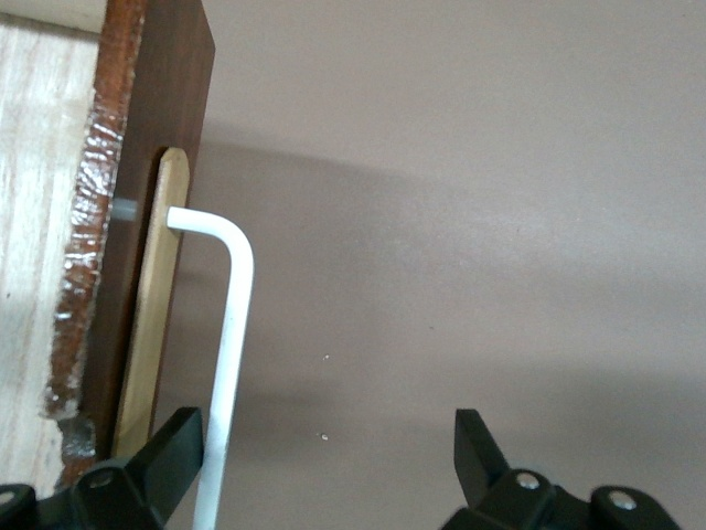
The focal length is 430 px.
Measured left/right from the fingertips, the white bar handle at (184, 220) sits 0.045 m to the left.
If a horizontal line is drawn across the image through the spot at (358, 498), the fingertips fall above it.
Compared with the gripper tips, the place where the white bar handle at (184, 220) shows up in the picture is higher.
